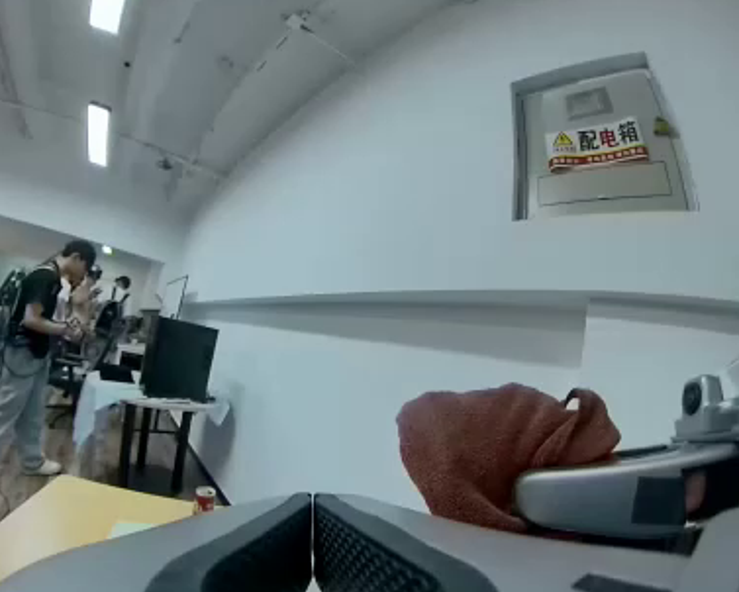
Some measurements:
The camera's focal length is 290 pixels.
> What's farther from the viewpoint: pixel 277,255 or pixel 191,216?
pixel 191,216
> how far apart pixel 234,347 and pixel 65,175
3.98 m
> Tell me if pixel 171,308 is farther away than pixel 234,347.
yes
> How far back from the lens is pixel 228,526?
0.07 m
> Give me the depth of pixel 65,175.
2.84 m
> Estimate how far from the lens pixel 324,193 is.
1.61 m
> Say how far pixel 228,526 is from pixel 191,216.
5.40 m
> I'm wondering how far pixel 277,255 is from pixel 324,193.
0.46 m
